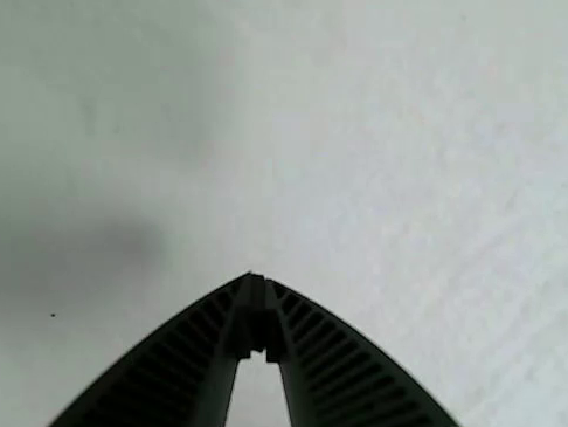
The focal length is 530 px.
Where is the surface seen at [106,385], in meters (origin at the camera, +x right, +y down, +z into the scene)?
(-0.030, 0.029, 0.091)

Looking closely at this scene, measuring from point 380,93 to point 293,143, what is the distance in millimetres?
26

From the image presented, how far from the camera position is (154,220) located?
0.15 meters

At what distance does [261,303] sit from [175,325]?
0.070 ft

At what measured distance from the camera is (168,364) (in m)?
0.10

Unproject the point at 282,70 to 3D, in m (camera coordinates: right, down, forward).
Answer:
(0.000, -0.037, 0.136)

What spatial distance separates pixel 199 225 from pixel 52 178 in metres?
0.04

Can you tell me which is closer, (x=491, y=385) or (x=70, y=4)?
(x=70, y=4)

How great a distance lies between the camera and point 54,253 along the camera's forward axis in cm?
15.8

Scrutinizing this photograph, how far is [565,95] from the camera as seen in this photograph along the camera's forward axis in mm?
138

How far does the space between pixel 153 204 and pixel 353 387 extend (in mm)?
84

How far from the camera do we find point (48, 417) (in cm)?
18.4

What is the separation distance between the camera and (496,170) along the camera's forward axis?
14.7 centimetres

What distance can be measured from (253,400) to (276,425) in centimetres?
1.4

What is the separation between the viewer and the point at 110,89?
13.8cm

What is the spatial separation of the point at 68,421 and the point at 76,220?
0.08m

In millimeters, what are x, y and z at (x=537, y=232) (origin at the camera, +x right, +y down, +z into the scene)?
(74, 5, 154)

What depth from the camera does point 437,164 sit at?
14.6 cm

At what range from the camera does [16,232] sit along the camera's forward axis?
155mm

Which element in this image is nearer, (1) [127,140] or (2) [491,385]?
(1) [127,140]
